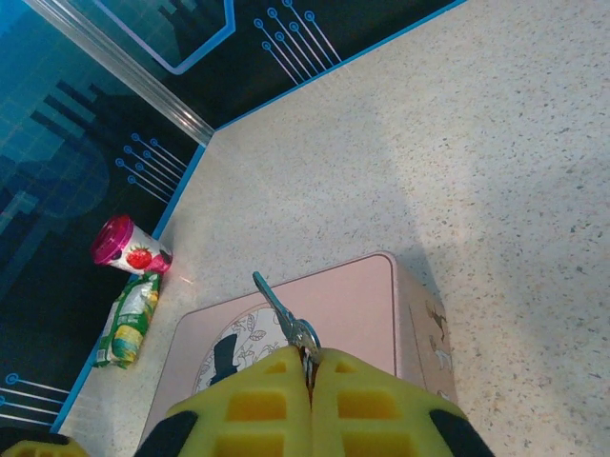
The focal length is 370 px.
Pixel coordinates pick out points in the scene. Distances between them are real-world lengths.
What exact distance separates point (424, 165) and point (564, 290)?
187mm

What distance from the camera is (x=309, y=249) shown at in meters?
0.439

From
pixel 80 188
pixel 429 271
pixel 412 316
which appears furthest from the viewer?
pixel 80 188

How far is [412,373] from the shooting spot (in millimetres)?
205

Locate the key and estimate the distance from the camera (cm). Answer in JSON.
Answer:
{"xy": [283, 315], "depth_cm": 9.7}

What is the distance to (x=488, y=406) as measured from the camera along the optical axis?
0.780 feet

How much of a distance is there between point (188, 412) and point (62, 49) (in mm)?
931

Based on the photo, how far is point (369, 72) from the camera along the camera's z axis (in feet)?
1.871

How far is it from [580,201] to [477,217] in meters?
0.073

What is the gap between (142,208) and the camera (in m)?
0.834

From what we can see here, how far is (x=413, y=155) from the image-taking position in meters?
0.409

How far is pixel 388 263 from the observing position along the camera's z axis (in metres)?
0.241

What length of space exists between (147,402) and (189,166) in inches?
23.32

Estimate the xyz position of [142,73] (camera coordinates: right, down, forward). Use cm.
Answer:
(-37.3, -36.1, 84.2)

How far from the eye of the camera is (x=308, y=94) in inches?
26.46

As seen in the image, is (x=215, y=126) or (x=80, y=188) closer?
(x=80, y=188)

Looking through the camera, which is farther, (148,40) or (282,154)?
(148,40)

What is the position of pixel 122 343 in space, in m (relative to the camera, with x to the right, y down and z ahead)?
(-0.282, 0.171, 0.569)
